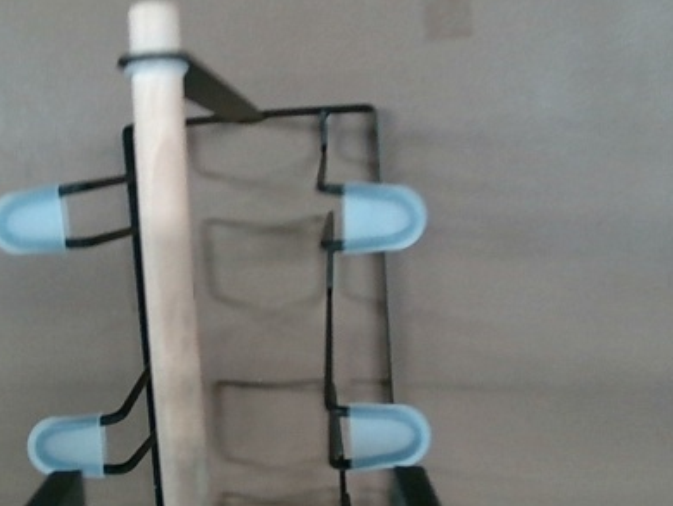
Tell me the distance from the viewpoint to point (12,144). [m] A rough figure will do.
approx. 0.35 m
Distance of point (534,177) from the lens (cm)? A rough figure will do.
approx. 34 cm
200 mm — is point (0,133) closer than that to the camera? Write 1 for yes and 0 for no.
0
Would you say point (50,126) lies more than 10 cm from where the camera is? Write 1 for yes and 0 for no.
1
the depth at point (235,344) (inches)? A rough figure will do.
approx. 14 in
